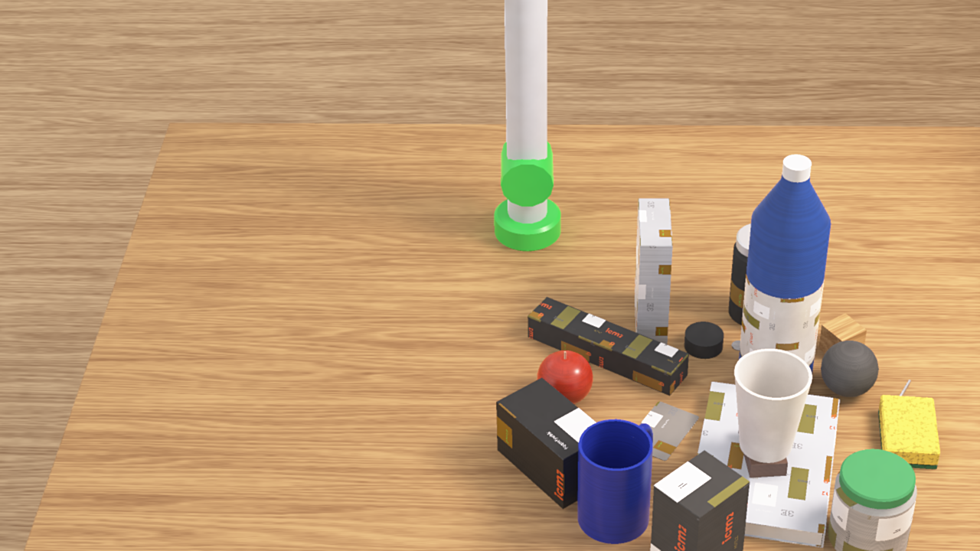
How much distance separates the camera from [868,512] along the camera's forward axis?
178.9cm

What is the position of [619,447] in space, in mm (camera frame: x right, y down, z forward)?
(141, 187, 1886)

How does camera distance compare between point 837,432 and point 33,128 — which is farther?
point 33,128

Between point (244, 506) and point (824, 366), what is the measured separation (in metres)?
0.69

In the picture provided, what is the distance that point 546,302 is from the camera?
7.024 feet

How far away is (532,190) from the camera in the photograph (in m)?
2.23

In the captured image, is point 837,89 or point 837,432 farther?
point 837,89

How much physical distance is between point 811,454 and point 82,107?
8.104 feet

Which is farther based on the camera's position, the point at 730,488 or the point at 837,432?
the point at 837,432

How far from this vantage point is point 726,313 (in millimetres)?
2174

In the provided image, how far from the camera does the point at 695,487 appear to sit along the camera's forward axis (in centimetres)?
175.8

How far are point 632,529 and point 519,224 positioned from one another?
0.54 meters

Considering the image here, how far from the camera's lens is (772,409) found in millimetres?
1842

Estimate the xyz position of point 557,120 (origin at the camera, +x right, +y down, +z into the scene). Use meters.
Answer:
(0.152, -0.347, 3.879)

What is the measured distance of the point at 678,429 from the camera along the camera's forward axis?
79.09 inches

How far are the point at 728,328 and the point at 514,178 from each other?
0.33m

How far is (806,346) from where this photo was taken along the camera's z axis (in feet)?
6.58

